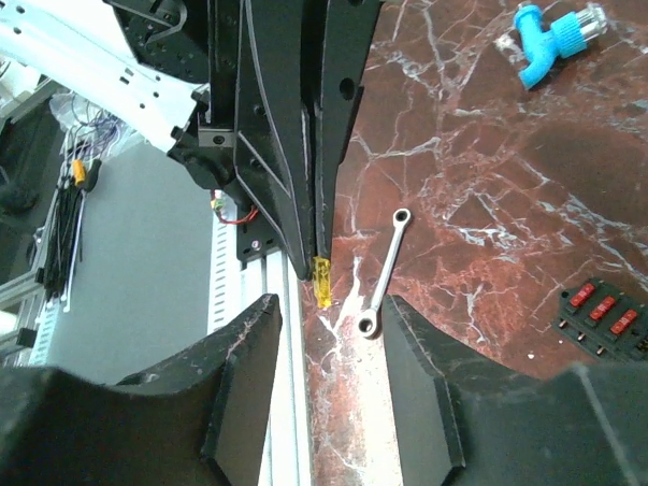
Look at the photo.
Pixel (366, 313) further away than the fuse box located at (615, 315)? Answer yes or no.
Yes.
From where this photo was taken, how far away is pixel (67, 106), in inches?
36.6 in.
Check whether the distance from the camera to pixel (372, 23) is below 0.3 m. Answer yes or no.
Yes.
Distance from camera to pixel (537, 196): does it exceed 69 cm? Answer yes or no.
No.
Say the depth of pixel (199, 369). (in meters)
0.079 m.
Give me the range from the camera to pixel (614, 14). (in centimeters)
41.8 cm.
